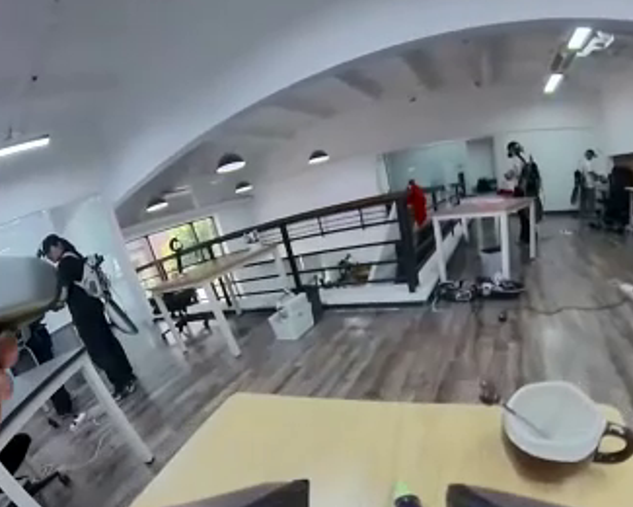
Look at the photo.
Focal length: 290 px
<question>I'd like the distance from the camera to the yellow table at pixel [337, 443]. Answer in metres.</question>
<answer>0.32 meters</answer>
<question>Point [133, 467] or point [201, 123]: which one is farther away from the camera?</question>
<answer>point [201, 123]</answer>
<question>Tell me the distance between the camera and point [254, 96]. Answer in metres.</question>
<answer>3.04 meters</answer>
<question>Is point [199, 119] at a shallower depth than point [620, 299]? (Y/N)</question>
<answer>N</answer>
<question>What's the distance to point [199, 277] from the camera position? Answer in metres.</question>
<answer>2.52 meters</answer>
<question>What's the depth to point [478, 283]? Answer in metres.</question>
<answer>2.38 meters</answer>
